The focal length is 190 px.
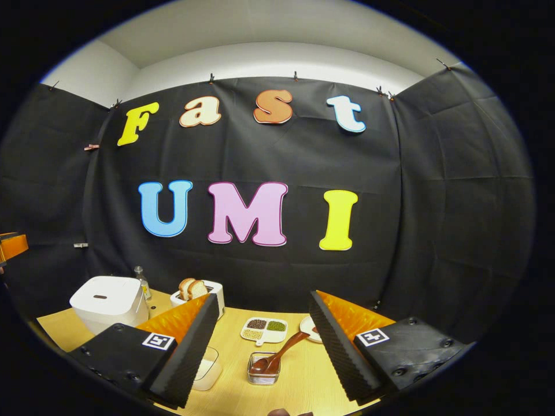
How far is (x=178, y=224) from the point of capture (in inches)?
31.31

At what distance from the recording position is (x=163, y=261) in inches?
30.52

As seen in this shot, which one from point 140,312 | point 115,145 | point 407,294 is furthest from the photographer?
point 115,145

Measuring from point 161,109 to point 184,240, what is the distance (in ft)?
2.769

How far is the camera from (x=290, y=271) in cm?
78.1

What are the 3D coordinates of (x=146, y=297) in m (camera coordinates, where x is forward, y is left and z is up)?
(0.590, 0.587, -0.467)

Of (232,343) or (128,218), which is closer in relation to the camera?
(232,343)

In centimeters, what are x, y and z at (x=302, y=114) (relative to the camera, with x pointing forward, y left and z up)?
(82.1, -13.4, 53.3)

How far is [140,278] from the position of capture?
599 mm

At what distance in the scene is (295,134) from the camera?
81.3 centimetres

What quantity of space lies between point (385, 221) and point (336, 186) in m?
0.309

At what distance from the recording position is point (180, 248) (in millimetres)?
790

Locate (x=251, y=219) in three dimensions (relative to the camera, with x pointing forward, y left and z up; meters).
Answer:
(0.800, 0.112, -0.059)

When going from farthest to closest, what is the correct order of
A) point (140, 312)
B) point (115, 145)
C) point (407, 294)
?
point (115, 145), point (407, 294), point (140, 312)

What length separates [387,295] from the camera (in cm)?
71.5

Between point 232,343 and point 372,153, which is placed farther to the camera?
point 372,153

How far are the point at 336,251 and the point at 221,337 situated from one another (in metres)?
0.612

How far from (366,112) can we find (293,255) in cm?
94.6

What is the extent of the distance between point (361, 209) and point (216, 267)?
73.2 centimetres

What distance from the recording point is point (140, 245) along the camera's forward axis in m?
0.744

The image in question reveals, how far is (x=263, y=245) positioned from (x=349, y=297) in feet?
1.693

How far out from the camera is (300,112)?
2.700 feet

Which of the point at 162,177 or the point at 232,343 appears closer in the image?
the point at 232,343
